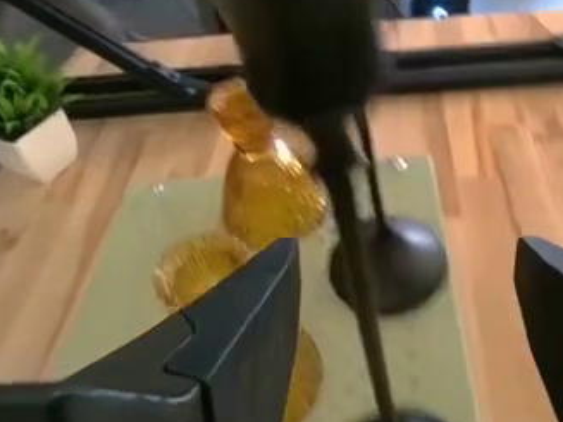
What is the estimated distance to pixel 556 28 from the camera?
0.685 meters

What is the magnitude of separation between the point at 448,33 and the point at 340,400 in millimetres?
588

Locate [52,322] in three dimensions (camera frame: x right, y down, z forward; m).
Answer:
(-0.195, 0.096, 0.529)

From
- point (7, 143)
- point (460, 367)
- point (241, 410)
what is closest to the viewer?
point (241, 410)

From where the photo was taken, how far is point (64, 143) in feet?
2.186

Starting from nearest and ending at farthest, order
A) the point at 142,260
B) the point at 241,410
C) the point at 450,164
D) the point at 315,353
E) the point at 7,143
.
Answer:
the point at 241,410
the point at 315,353
the point at 142,260
the point at 450,164
the point at 7,143

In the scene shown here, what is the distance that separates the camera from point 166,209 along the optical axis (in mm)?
397

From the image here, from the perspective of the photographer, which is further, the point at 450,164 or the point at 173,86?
the point at 173,86

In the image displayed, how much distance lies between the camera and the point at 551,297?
3.39 inches

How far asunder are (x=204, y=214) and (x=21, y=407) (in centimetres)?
35.2

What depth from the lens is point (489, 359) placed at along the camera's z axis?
1.350 ft

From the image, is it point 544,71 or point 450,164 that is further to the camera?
point 544,71

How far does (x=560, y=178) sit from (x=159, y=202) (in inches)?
14.82

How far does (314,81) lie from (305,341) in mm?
217

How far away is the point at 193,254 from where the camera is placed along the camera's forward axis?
9.61 inches

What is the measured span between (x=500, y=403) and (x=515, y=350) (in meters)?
0.045

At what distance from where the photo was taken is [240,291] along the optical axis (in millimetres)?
83

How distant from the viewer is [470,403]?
0.258 metres

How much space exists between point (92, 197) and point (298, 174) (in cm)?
36.3

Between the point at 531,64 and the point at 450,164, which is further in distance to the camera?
the point at 531,64

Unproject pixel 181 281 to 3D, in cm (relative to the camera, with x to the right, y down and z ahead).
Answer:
(-3.9, 2.8, 24.0)

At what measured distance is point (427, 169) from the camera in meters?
0.375

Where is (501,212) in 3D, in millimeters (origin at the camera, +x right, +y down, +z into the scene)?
(208, 2, 506)
